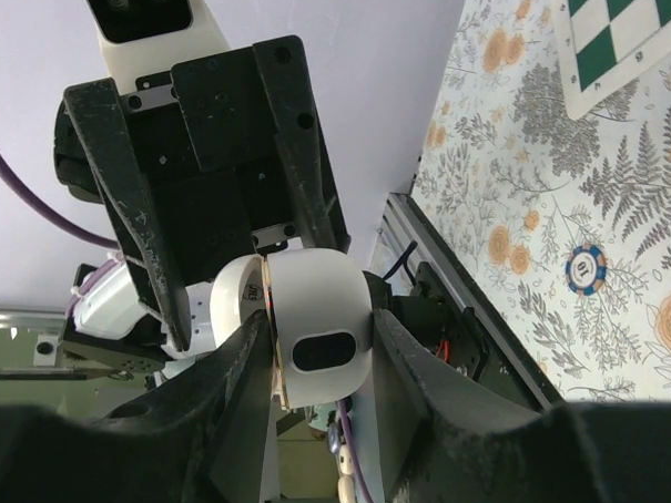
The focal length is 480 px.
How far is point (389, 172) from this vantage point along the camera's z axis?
2.708 ft

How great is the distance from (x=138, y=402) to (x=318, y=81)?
0.714 m

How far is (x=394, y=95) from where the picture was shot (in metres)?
0.759

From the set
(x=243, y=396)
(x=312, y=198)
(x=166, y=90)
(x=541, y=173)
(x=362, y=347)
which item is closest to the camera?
(x=243, y=396)

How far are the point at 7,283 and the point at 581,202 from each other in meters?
0.878

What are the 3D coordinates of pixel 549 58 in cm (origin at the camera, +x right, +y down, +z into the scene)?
(19.5, -17.7, 44.2)

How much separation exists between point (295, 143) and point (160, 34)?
0.084 m

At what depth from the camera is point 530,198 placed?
45.3 centimetres

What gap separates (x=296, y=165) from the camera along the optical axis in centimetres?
19.5

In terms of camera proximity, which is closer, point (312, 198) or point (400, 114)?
point (312, 198)

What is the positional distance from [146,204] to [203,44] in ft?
0.289

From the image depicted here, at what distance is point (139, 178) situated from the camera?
18.9 centimetres

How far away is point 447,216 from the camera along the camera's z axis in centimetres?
61.8

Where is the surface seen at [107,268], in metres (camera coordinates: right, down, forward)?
(-0.219, 0.017, 0.454)

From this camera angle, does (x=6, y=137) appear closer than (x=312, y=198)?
No

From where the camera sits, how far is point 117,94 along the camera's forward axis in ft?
0.656

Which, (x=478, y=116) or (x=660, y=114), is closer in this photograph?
(x=660, y=114)

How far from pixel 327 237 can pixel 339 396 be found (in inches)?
2.38

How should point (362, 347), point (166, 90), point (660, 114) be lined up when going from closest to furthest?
1. point (362, 347)
2. point (166, 90)
3. point (660, 114)

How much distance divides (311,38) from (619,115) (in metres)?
0.467

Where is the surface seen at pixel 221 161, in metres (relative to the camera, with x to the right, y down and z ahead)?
(-0.053, -0.042, 0.221)

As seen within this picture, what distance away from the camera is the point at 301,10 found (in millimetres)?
676

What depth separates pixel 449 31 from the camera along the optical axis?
0.667 metres
